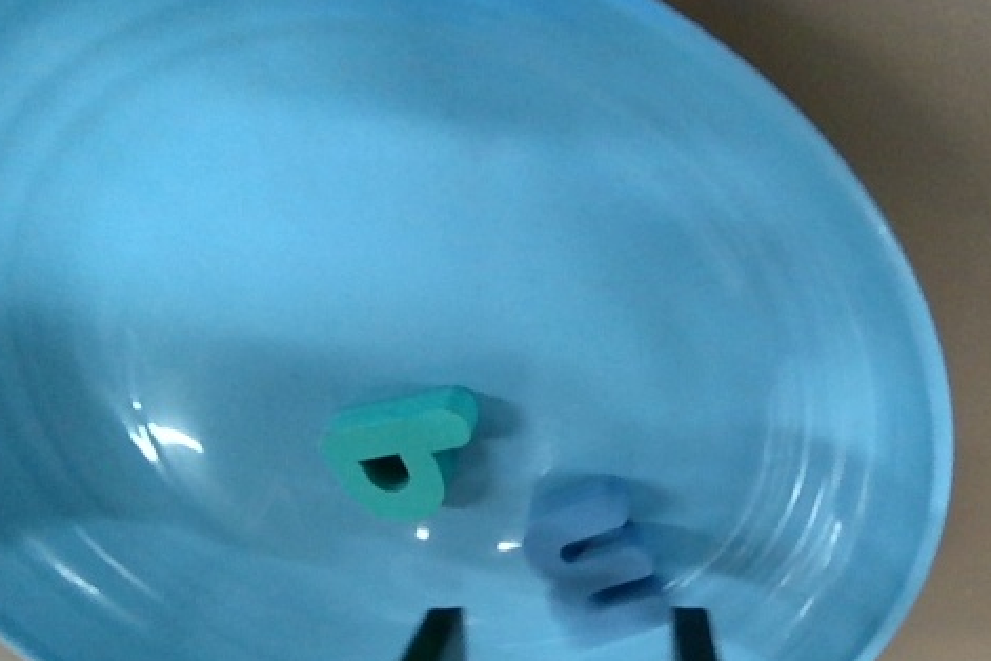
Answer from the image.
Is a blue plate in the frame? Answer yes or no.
Yes
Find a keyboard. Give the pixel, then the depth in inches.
The camera can't see the keyboard from here.
